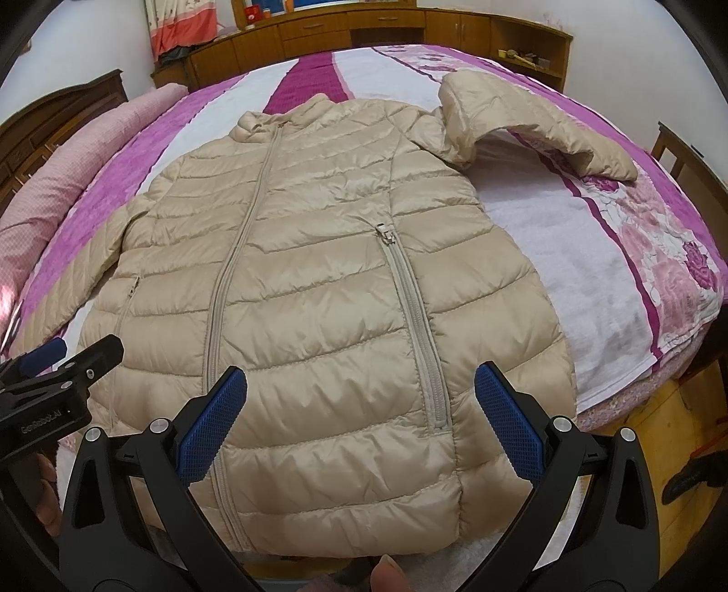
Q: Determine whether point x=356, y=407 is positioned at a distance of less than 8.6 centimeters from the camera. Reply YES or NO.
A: NO.
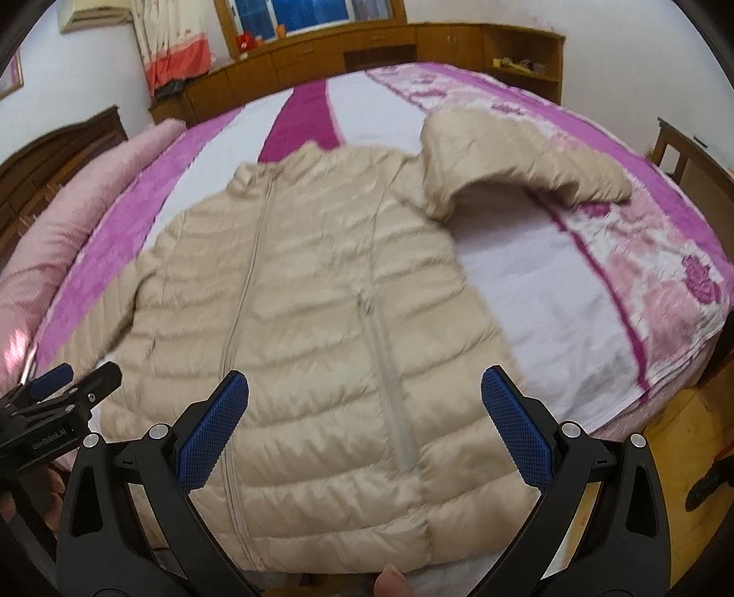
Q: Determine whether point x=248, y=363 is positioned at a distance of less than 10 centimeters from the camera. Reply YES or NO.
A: NO.
